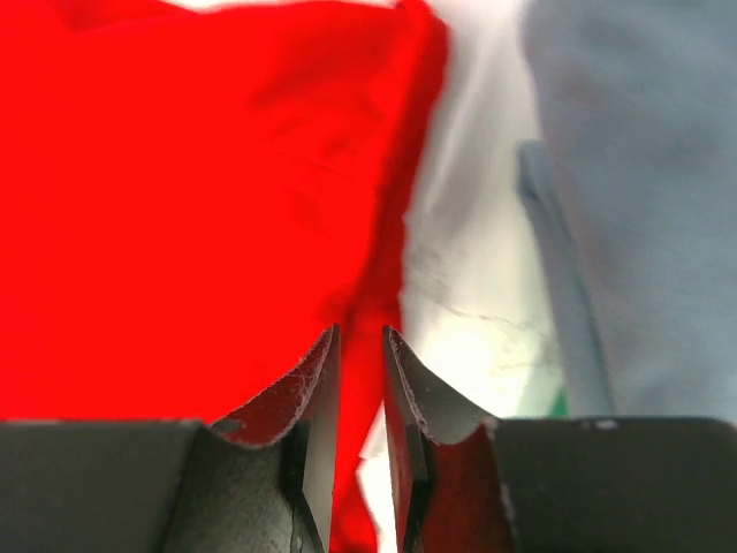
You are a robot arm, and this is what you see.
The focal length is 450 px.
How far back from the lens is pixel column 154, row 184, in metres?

0.155 metres

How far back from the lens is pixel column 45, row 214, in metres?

0.159 metres

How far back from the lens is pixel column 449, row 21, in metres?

0.151 metres

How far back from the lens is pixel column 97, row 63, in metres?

0.145 metres

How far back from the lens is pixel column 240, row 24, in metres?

0.140 metres

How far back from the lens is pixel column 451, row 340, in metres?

0.190 metres

